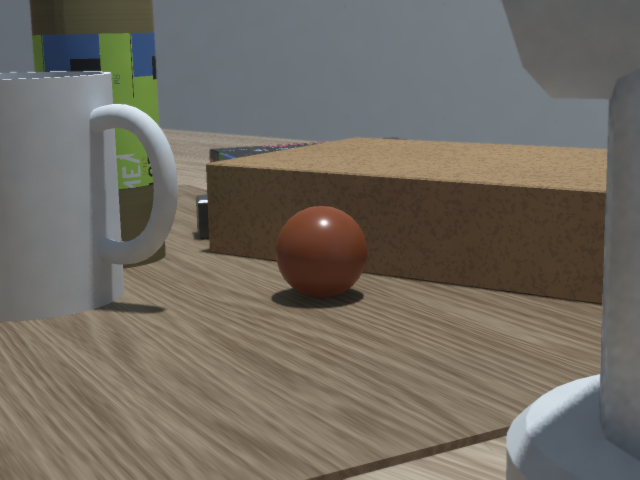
Could you estimate how far the mug at (70, 193) is from the camera?
(1) 701 mm (2) 1144 mm (3) 429 mm
3
Taking the ball at (321, 252) as the reference, how far behind it is the surface at (271, 259) in depth?
(1) 97 mm (2) 53 mm
1
which of the surface at (66, 103) and the surface at (272, 409) does the camera see from farther away
(1) the surface at (272, 409) (2) the surface at (66, 103)
2
Work out how far the surface at (540, 442) is from the camera's viewpoint.
(1) 209 mm (2) 103 mm (3) 420 mm
1
From where the camera stands, is the surface at (50, 113) or the surface at (451, 106) closer?
(1) the surface at (451, 106) (2) the surface at (50, 113)
2
